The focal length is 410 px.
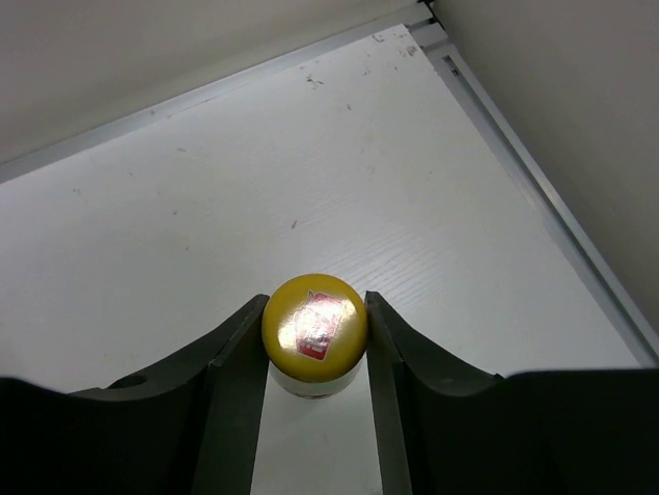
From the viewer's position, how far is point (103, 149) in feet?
1.124

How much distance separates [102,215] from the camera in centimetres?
32.6

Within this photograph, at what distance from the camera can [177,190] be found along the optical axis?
13.21 inches

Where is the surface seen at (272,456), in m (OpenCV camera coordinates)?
(-0.040, 0.145, 0.282)

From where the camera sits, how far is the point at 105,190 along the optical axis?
332mm

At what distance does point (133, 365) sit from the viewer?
0.964ft

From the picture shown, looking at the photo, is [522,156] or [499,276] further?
[522,156]

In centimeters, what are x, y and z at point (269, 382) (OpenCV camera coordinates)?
(-4.4, 9.8, 29.6)

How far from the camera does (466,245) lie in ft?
1.101

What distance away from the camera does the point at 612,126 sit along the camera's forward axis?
0.323 m

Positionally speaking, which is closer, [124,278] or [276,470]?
[276,470]

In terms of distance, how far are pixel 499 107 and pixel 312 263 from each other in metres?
0.255

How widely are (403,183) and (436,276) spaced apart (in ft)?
0.277

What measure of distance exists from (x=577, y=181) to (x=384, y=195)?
0.185 meters

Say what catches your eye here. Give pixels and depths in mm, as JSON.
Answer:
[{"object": "green bottle", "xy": [314, 328], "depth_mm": 120}, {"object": "metal rail", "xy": [567, 217], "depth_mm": 357}]

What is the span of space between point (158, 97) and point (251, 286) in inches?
7.73

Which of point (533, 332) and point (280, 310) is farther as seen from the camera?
point (533, 332)

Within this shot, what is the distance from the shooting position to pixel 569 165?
37.4 centimetres
